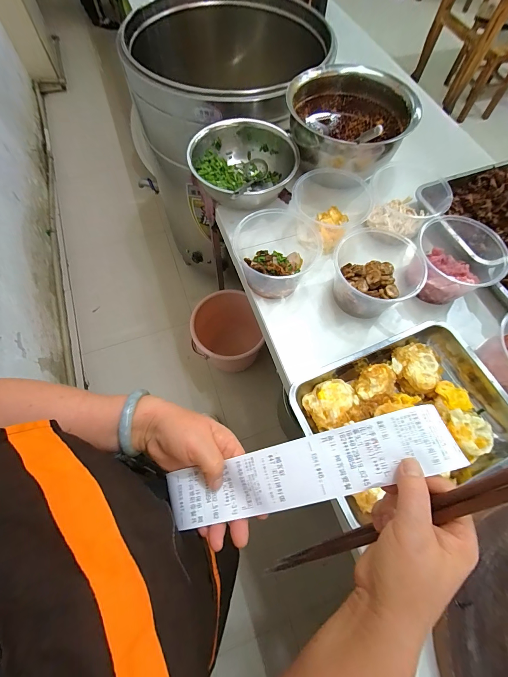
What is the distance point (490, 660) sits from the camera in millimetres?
393

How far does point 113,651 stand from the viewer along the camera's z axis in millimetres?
169

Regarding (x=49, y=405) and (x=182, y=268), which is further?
(x=182, y=268)

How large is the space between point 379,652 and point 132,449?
0.26m

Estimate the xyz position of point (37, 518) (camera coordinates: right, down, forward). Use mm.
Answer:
(-135, 112, 190)

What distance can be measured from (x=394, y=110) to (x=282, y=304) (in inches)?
24.46

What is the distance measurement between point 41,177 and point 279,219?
69.88 inches

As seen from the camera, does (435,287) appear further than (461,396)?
Yes

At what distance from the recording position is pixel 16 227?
1296 mm

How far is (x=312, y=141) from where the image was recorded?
28.34 inches

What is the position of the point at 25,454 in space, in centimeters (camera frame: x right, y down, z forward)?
(-16.4, 8.3, 21.7)

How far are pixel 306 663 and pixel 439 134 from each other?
3.540 ft

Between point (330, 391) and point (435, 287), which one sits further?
point (435, 287)

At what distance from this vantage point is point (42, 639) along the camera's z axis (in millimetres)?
152

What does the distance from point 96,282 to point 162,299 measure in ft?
1.34

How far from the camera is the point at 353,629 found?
226 millimetres

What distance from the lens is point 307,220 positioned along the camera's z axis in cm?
73.7

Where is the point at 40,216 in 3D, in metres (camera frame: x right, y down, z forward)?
(-1.091, -0.621, 1.548)

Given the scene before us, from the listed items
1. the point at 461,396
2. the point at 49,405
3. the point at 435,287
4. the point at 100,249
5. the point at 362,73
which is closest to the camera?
the point at 49,405

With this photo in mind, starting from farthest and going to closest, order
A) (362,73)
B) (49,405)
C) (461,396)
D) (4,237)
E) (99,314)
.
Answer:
(99,314) > (4,237) > (362,73) > (461,396) > (49,405)

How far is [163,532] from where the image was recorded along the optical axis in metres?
0.25

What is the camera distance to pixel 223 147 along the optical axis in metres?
0.79

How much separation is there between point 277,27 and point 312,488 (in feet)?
4.96
